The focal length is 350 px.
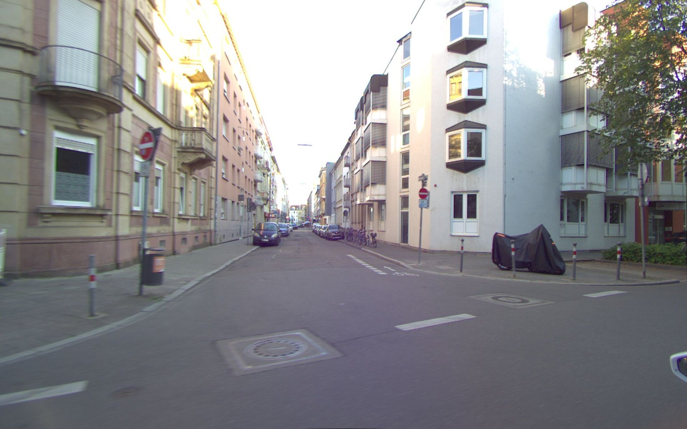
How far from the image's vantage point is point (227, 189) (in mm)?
25921

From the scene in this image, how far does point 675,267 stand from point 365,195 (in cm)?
1942

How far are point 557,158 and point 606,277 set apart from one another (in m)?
10.9

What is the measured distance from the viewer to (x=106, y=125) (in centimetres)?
973

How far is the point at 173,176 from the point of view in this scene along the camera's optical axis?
14.6m

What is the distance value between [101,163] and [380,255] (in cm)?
1150

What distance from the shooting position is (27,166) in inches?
320

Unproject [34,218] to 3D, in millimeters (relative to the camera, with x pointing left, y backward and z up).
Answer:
(7298, -8248, -31)

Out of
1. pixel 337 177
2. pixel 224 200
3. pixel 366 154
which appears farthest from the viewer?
pixel 337 177

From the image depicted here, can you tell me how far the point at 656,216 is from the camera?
2776 centimetres

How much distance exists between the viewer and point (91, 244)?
914cm

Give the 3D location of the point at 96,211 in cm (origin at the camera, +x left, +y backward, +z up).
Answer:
(665, -938, 14)

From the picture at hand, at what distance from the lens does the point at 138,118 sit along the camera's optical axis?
38.3 feet

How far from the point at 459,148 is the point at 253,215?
30292mm

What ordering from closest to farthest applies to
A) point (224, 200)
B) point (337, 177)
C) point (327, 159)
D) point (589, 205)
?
1. point (589, 205)
2. point (224, 200)
3. point (337, 177)
4. point (327, 159)

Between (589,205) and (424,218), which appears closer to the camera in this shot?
(424,218)

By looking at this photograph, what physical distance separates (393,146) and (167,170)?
15.2 m

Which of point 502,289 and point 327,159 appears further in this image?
point 327,159

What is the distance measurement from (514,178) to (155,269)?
16.1 meters

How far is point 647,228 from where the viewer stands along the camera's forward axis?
1112 inches

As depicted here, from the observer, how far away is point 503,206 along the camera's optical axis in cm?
1686

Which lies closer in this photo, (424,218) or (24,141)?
(24,141)

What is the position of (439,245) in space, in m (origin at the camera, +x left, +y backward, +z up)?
(-4.77, -17.90, -1.37)
